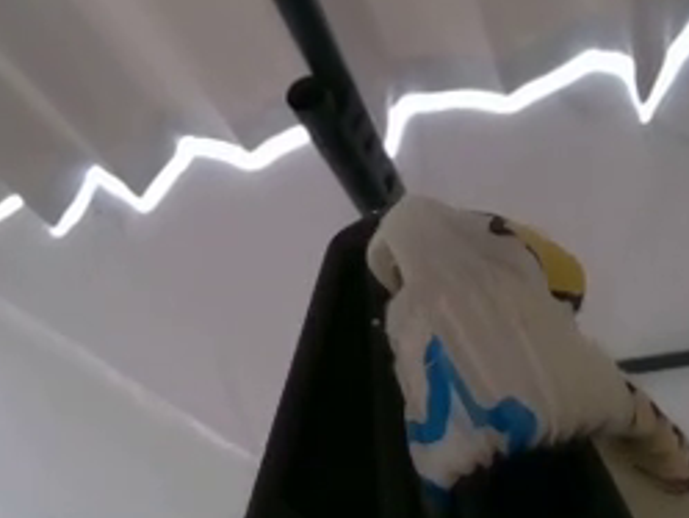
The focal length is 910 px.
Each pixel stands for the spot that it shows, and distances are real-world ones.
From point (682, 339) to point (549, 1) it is 46.4 centimetres.
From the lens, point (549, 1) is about 118.0 centimetres away.
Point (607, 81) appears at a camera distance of 128.0 centimetres.
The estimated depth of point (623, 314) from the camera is 115.2 centimetres.
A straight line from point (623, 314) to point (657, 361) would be 7.4 centimetres long.
